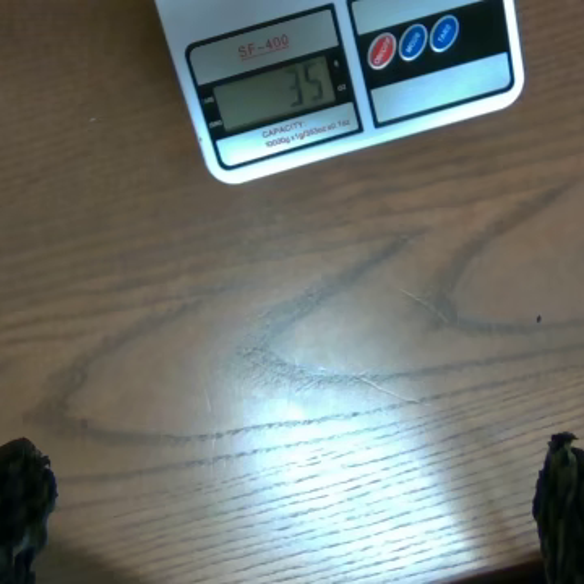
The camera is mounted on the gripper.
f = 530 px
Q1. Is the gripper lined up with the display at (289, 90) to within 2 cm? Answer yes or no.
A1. No.

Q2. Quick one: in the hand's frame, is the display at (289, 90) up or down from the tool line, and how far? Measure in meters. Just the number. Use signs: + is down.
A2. -0.05

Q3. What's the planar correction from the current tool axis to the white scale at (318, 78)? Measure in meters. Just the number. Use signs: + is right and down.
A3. (0.01, -0.05)

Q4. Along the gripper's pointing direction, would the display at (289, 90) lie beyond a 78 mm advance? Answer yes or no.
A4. Yes.

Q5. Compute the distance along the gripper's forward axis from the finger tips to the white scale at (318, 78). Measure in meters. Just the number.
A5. 0.18

